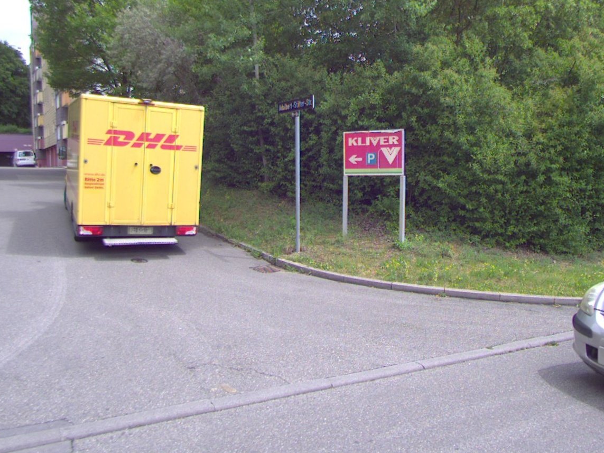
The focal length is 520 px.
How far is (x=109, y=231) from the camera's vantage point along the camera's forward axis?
28.5 feet

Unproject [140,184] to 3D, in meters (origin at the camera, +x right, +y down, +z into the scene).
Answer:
(-2.73, -0.68, 8.74)

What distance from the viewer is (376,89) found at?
1054 cm

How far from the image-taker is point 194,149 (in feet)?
29.6

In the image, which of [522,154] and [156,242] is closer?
[156,242]

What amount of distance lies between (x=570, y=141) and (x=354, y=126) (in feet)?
13.7

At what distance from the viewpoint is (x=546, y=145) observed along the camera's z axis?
9.75 metres

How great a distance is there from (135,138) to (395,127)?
17.3 feet

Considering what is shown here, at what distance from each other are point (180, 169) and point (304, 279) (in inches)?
114

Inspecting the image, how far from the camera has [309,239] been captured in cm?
999

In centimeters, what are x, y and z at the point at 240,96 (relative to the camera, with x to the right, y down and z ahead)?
(-154, -313, 1294)

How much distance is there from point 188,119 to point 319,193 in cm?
420

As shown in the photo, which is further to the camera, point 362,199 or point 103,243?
point 362,199

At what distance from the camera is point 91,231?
28.0 ft

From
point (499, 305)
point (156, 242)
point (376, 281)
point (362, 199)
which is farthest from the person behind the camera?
point (362, 199)

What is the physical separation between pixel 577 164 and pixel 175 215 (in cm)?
779

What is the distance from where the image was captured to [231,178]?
14.8m

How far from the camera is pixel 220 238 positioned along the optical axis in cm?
1117

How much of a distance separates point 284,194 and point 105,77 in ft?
47.3

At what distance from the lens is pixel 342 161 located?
9.99m

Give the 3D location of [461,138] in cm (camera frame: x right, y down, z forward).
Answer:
(300, -160, 977)

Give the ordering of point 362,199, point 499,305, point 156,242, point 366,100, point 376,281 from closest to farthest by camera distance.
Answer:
point 499,305
point 376,281
point 156,242
point 366,100
point 362,199

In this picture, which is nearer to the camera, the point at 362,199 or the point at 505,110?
the point at 505,110
